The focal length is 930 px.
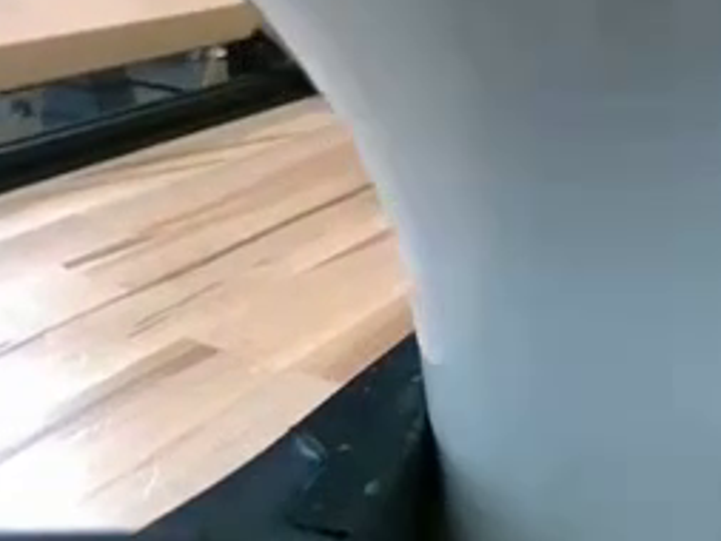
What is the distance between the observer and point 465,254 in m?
0.06

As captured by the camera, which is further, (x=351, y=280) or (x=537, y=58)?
(x=351, y=280)

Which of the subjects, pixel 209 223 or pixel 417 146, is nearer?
pixel 417 146

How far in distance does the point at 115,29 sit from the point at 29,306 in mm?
239

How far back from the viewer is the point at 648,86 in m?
0.05

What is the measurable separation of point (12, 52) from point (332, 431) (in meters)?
0.47

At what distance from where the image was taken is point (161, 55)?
55.3 cm

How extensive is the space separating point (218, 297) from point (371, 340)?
0.07 meters

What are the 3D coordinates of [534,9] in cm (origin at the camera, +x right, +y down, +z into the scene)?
(0.9, -1.4, 4.9)

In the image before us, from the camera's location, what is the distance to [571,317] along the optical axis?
61 millimetres

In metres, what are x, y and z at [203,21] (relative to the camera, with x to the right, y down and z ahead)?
(-0.093, -0.152, 0.568)

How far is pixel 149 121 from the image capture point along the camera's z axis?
50.4cm

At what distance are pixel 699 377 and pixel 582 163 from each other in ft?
0.06

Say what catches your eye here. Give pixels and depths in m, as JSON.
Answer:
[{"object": "lightbulb", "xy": [634, 109], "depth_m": 0.051}]

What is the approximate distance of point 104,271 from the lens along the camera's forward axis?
357mm

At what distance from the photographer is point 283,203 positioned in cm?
40.6

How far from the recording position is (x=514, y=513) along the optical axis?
0.07 meters

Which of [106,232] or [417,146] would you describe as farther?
[106,232]
